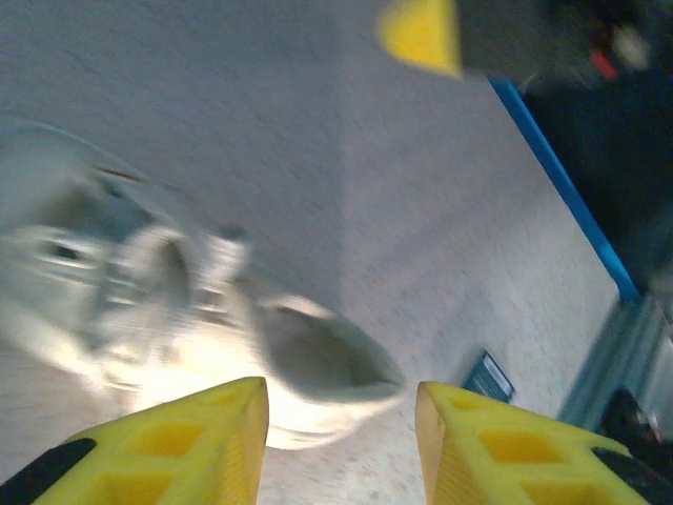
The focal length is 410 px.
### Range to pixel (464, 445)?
6.3 cm

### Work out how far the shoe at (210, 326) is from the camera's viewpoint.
17.3 cm

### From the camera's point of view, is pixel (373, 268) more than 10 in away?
yes

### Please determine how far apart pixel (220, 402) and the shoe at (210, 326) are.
10.0 cm

